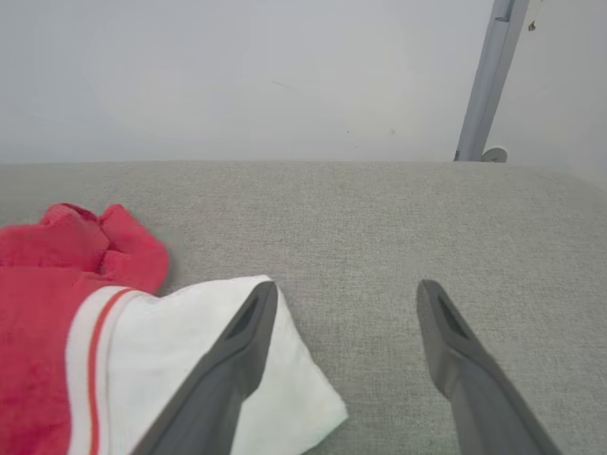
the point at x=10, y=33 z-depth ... 18 in
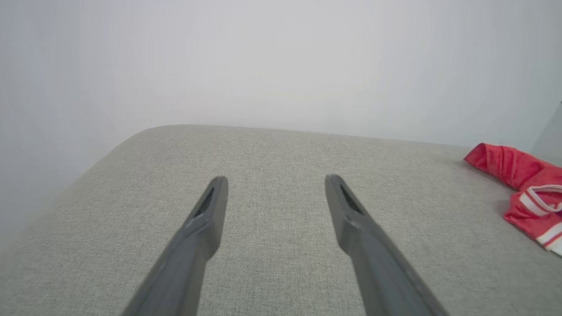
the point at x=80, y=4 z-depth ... 19 in
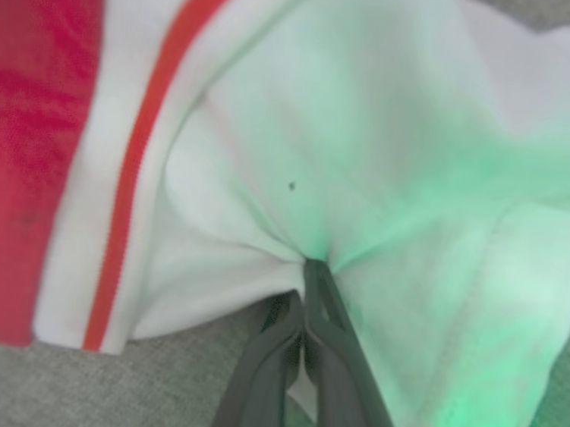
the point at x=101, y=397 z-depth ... 4 in
